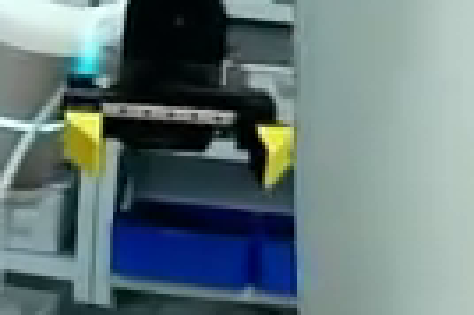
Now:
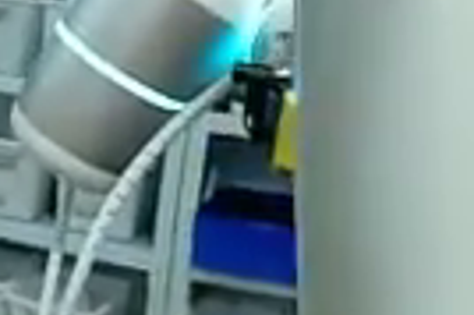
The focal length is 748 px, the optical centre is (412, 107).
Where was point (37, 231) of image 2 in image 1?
out of view
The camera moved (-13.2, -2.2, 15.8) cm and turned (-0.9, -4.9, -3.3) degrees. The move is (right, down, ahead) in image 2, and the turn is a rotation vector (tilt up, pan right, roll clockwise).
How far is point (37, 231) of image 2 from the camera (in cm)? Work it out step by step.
Match in image 1: out of view, so can't triangulate
Estimated depth ≈ 196.9 cm
